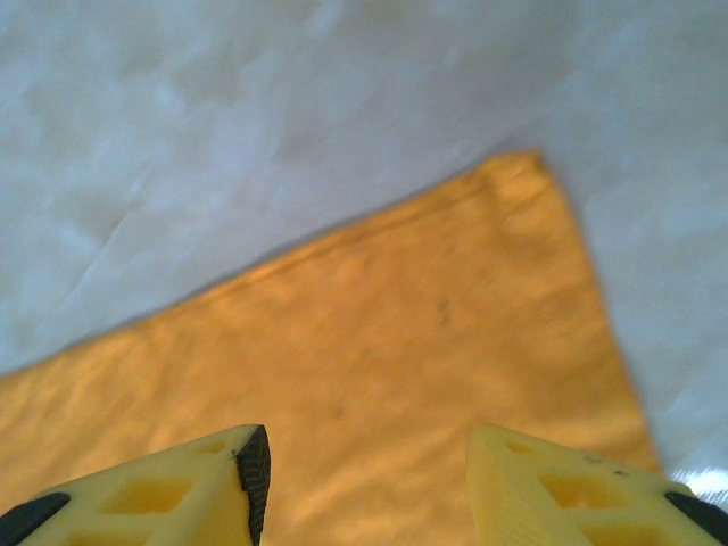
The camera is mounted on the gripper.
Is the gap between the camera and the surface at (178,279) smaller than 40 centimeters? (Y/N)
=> Y
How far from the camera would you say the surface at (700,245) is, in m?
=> roughly 0.15 meters
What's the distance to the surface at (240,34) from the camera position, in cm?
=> roughly 19 centimeters
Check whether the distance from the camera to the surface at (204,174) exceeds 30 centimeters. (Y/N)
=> N
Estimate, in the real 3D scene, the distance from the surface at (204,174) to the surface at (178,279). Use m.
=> roughly 0.05 meters
